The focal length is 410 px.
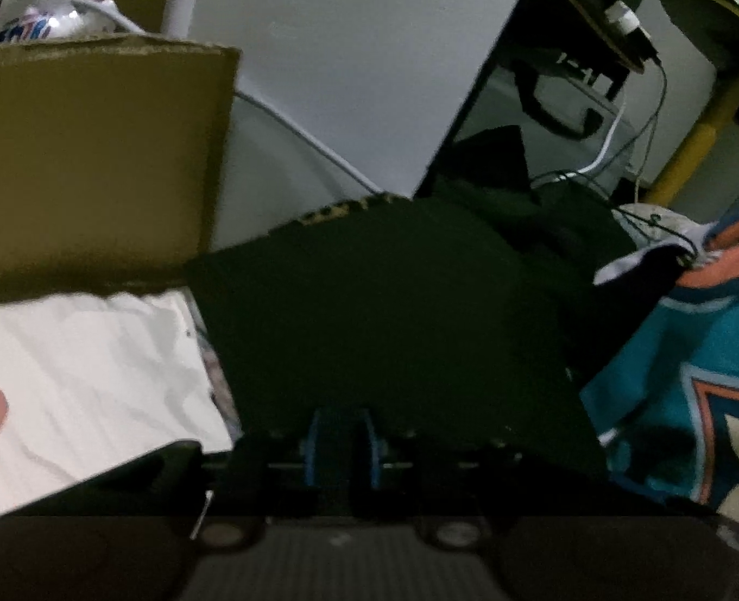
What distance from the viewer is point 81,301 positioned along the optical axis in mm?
244

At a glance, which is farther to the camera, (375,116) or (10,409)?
(375,116)

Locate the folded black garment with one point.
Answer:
[387,329]

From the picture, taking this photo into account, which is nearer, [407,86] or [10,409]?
[10,409]

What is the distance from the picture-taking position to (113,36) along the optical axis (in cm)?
15.9

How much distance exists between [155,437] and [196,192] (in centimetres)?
16.2

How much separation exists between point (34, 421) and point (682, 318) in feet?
1.496

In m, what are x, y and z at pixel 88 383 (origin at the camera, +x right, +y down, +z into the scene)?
(-0.191, 0.056, 0.223)

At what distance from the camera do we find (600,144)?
1.812 feet

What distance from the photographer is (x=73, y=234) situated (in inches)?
8.88

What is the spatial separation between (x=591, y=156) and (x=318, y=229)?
520mm

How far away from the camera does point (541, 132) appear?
52.3 cm

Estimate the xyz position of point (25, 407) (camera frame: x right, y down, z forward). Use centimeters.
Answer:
(-23.2, 7.2, 19.2)

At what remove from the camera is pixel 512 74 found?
0.484 m

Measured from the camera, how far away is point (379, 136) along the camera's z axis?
0.304 m

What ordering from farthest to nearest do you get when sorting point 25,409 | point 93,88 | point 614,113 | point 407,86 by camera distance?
point 614,113, point 407,86, point 25,409, point 93,88

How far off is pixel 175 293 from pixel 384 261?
6.27 inches

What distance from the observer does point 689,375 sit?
0.218 metres

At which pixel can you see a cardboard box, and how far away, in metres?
(62, 155), 0.175 metres
